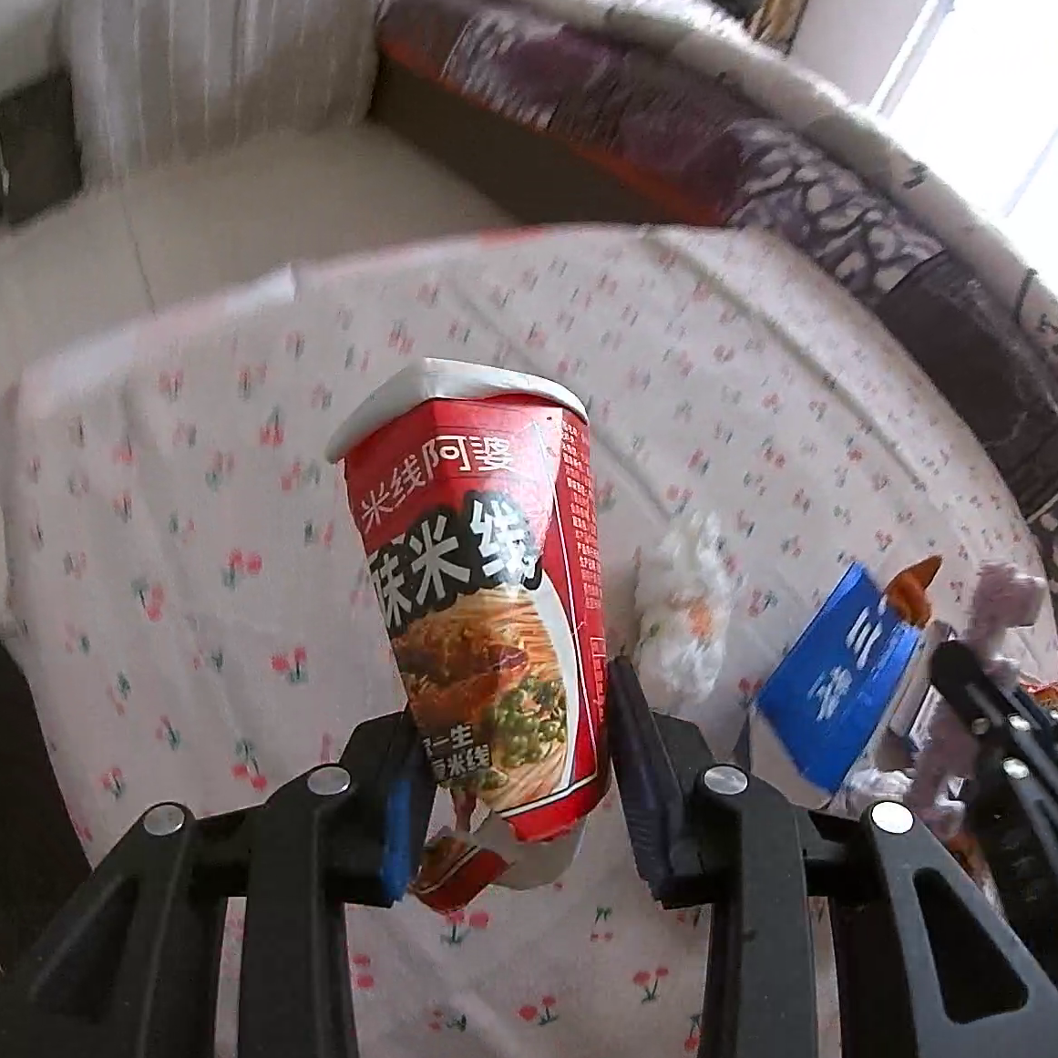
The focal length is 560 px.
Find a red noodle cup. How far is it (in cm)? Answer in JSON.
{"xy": [488, 591], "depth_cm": 8.9}
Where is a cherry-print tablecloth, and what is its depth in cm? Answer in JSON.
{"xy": [220, 500], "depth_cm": 21.2}
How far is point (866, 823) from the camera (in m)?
0.062
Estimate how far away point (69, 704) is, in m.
0.156
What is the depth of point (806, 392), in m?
0.341
